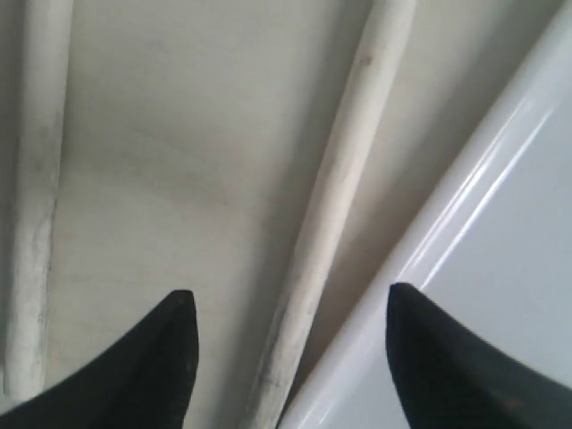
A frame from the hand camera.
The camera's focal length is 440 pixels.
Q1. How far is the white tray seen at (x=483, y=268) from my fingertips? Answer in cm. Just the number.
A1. 8.0

